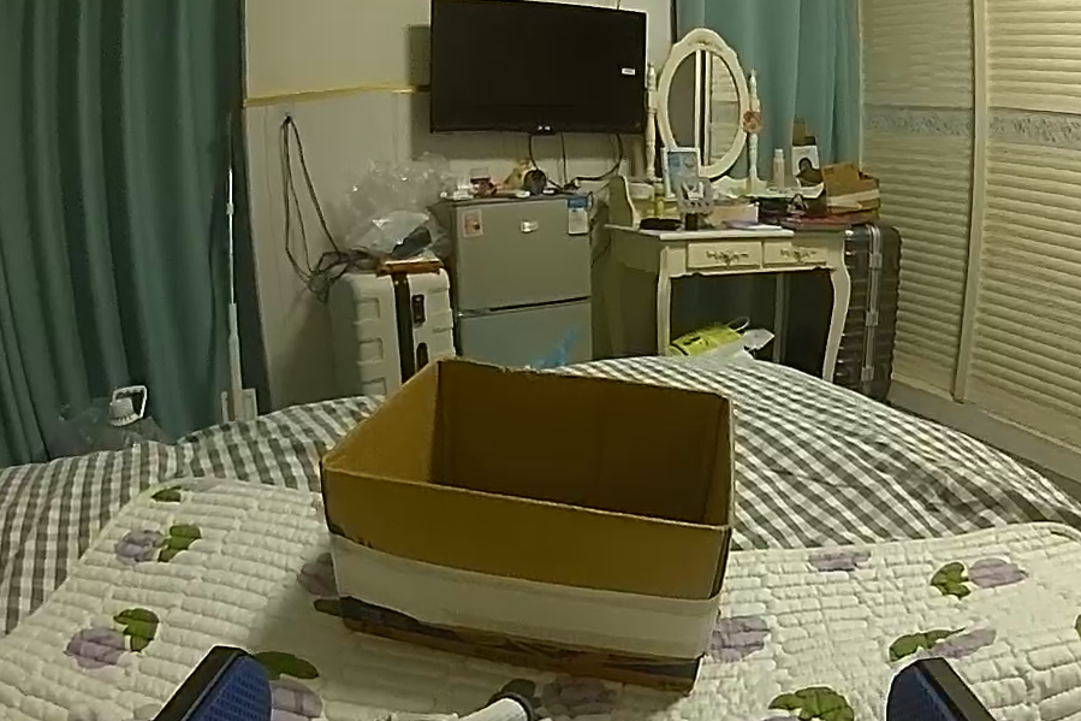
In this image, the depth of the box near (546, 521) is roughly 36 cm.
For the box near (546, 521), the width is 21 cm.
